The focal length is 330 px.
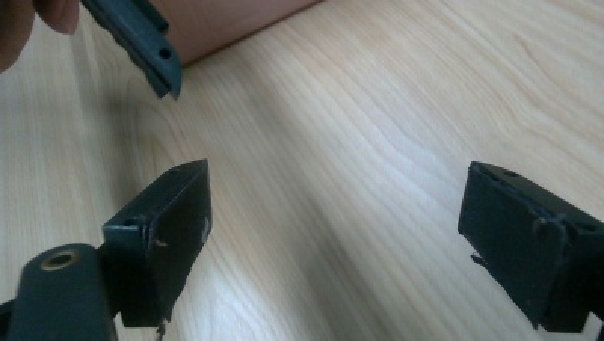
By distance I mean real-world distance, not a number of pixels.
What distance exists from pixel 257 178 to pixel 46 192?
0.446 ft

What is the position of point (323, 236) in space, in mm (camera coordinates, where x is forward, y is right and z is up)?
(161, 11, -32)

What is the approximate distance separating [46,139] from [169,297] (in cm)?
21.8

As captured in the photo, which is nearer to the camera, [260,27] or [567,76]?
[567,76]

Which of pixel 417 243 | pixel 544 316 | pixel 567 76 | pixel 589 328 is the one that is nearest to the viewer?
pixel 544 316

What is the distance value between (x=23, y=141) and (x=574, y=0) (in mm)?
379

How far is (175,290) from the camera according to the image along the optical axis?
7.4 centimetres

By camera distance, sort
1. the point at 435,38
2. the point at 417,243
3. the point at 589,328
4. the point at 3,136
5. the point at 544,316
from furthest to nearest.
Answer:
the point at 3,136
the point at 435,38
the point at 417,243
the point at 589,328
the point at 544,316

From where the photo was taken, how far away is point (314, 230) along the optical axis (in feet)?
0.53

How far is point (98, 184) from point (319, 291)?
148 mm

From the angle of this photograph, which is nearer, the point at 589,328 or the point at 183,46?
the point at 589,328

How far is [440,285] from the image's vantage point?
142 mm

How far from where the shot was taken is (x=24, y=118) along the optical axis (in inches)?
9.37

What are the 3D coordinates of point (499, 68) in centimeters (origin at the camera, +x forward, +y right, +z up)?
(19.1, 11.6, 6.0)

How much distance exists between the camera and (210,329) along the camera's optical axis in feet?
0.49

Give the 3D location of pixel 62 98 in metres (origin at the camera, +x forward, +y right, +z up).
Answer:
(0.242, -0.178, 0.053)

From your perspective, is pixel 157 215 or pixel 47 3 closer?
pixel 157 215

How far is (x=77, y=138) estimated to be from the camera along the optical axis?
8.68 inches

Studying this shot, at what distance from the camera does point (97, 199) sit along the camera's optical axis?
0.635ft

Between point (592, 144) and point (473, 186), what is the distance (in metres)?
0.12

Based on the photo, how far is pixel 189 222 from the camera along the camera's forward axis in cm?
8.1

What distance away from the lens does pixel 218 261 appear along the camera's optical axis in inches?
6.43
